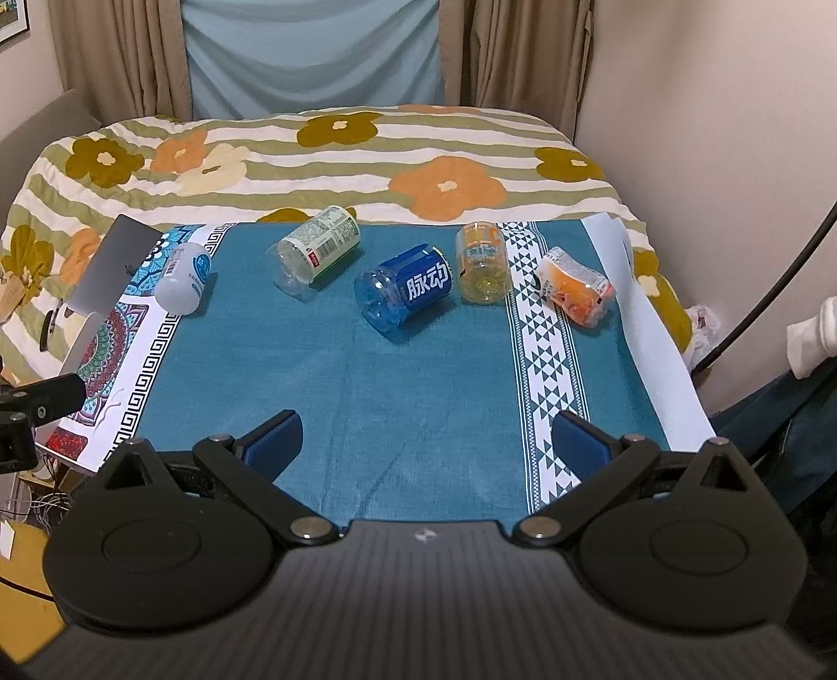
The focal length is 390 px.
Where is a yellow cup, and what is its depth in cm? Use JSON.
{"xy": [482, 262], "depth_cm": 39.3}
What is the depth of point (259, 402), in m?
0.35
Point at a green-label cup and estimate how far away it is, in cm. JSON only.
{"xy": [319, 250], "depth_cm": 41.2}
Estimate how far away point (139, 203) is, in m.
0.89
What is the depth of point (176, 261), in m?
0.39
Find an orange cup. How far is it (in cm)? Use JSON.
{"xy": [574, 286], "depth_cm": 38.5}
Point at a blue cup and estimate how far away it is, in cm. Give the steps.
Pixel: (405, 292)
Opposite edges: (361, 313), (451, 269)
Span in the image = sqrt((451 - 361)^2 + (313 - 269)^2) = 100 px
True span: about 10.3 cm
Depth = focal length * true span / span in the image = 390 * 10.3 / 100 = 40.2 cm
